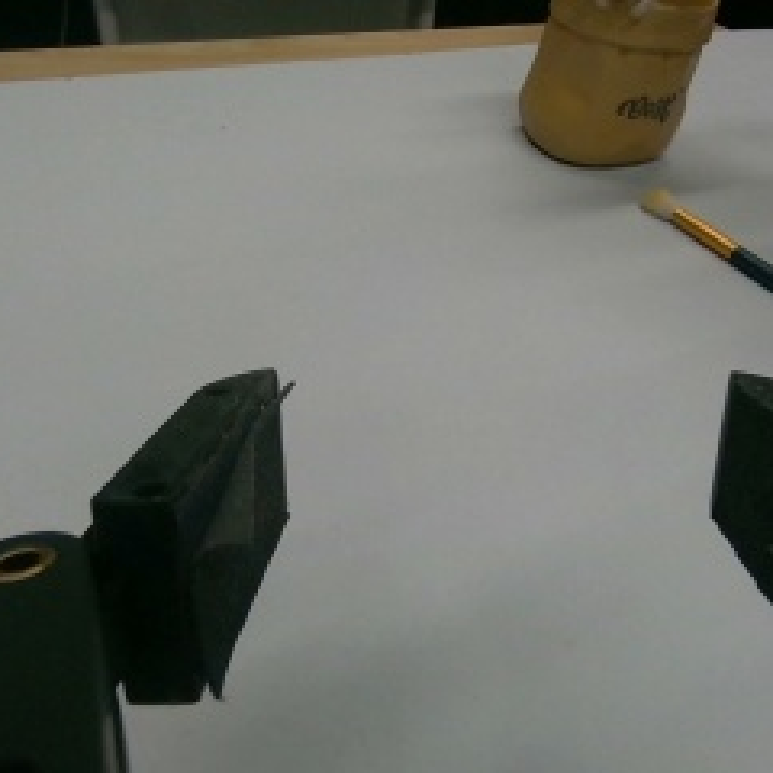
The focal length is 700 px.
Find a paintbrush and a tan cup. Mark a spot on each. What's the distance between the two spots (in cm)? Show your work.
Paintbrush: pixel (658, 204), depth ≈ 33.5 cm
Tan cup: pixel (603, 91), depth ≈ 33.3 cm
Offset across the image ≈ 6.0 cm
Depth offset = 33.5 − 33.3 = 0.2 cm
Distance = √(offset across the image² + depth offset²) = √(6.0² + 0.2²) = 6.0 cm
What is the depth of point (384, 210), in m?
0.31
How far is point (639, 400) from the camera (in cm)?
24.1
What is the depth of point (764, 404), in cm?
9.0
